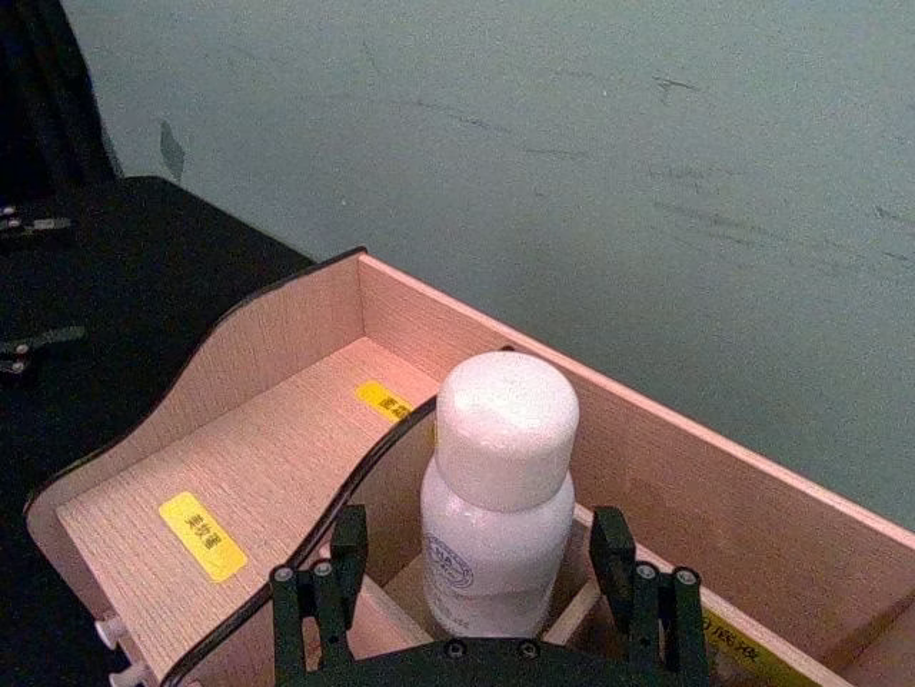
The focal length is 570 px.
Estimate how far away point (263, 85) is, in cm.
50.3
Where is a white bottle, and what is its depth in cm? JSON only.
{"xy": [496, 500], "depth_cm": 13.9}
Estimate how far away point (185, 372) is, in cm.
25.6
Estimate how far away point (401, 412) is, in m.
0.29
